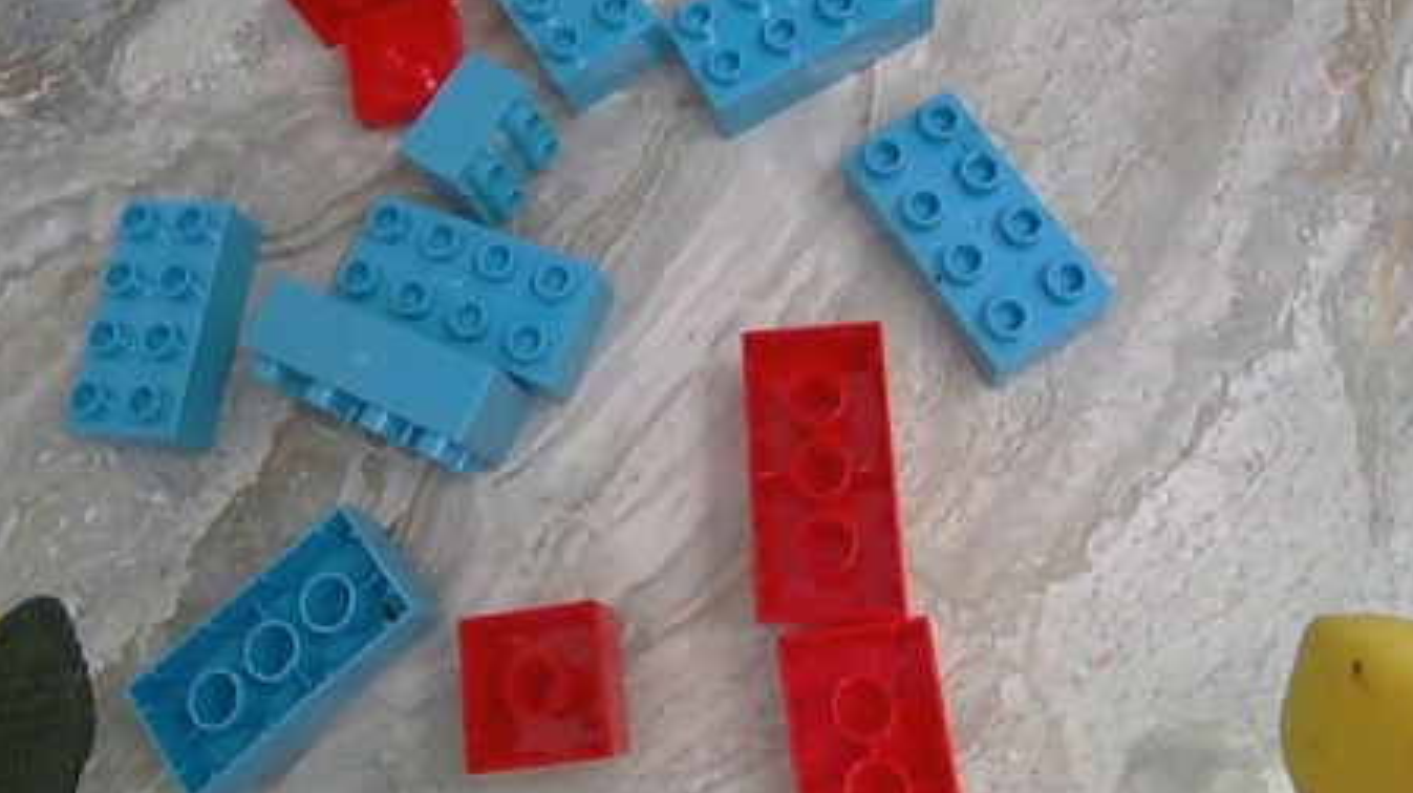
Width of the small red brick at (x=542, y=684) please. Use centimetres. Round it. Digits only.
3
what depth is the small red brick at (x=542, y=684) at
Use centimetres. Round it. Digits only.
26
